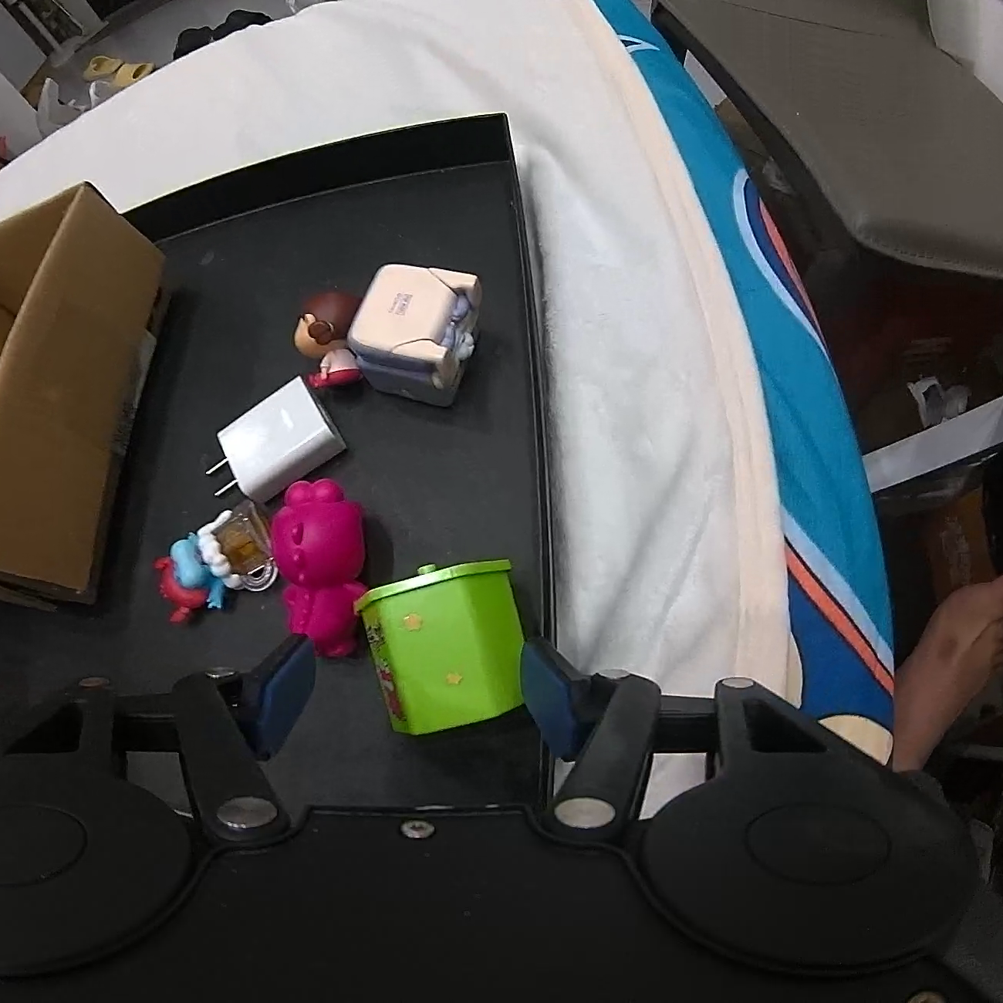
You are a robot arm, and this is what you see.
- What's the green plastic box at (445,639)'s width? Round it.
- 2 in
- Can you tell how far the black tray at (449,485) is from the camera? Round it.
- 10 in
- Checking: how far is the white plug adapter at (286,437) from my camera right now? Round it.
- 10 in
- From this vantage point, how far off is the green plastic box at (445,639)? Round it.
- 7 in
